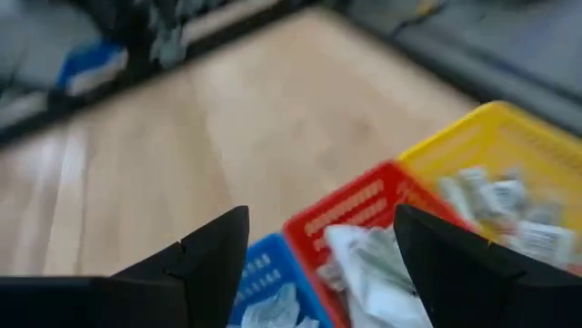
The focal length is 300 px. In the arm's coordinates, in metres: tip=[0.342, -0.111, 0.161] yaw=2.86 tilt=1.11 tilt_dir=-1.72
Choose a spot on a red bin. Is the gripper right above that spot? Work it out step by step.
Red bin: pixel (365, 219)
Going straight down, the gripper lands at: (354, 311)
Error right in the image ≈ 0.020 m
Error up in the image ≈ 0.084 m
Image right, in the arm's axes = (cos(yaw), sin(yaw)) = (cos(2.86), sin(2.86)) = (-0.961, 0.278)
Image up, in the arm's axes = (-sin(yaw), cos(yaw)) = (-0.278, -0.961)
Move = error right · image right + error up · image up = 0.020 · (-0.961, 0.278) + 0.084 · (-0.278, -0.961) = (-0.043, -0.075) m
Goal = tip + move = (0.342, -0.111) + (-0.043, -0.075) = (0.299, -0.186) m
Distance to move = √((-0.043)² + (-0.075)²) = 0.086 m
Lined up (within 0.02 m)? 0.086 ≥ 0.02, so no
